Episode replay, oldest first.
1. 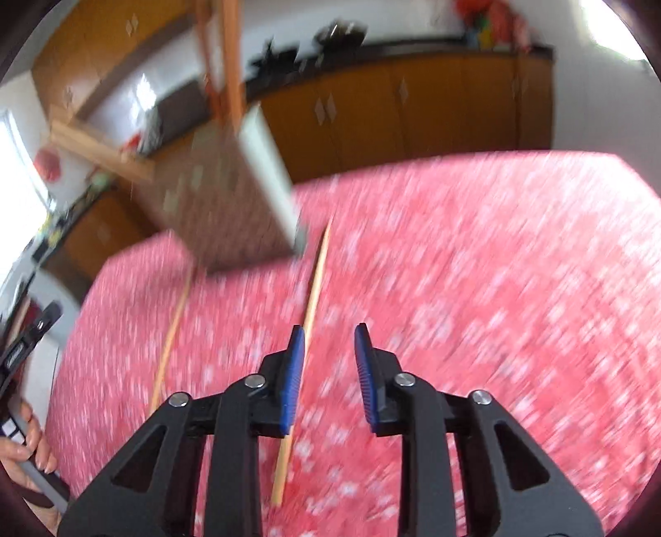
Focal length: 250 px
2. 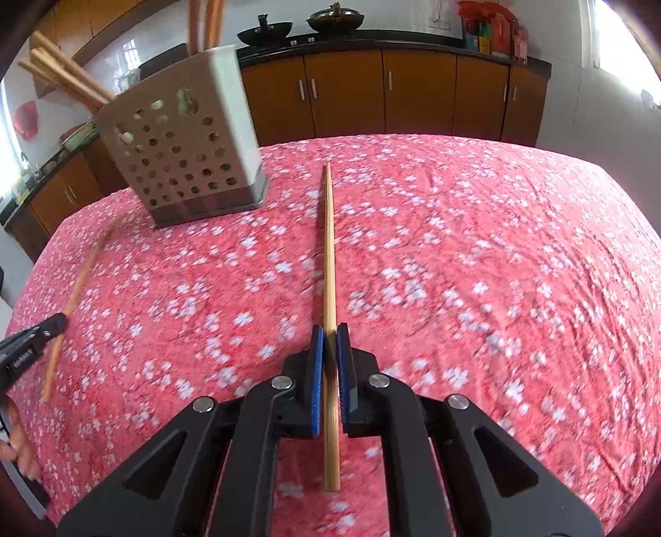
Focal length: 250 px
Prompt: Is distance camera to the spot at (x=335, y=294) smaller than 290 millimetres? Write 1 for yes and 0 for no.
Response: 1

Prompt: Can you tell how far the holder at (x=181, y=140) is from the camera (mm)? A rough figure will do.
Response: Around 155 millimetres

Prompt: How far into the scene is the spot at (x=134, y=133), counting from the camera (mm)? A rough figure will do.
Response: Around 138 millimetres

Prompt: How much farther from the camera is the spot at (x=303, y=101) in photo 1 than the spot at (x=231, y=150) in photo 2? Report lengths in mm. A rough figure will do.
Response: 875 millimetres

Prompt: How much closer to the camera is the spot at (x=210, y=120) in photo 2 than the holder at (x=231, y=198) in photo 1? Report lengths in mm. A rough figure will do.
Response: 55 millimetres

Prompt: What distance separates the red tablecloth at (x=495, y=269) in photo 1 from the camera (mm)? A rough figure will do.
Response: Around 185 millimetres

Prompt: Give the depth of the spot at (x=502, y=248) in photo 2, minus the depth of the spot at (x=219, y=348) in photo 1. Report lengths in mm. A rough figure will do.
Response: -52 millimetres

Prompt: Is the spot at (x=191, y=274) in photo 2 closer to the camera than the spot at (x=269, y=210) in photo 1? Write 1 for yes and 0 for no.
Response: 1

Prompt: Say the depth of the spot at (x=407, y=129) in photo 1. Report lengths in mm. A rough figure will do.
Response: Around 1168 millimetres

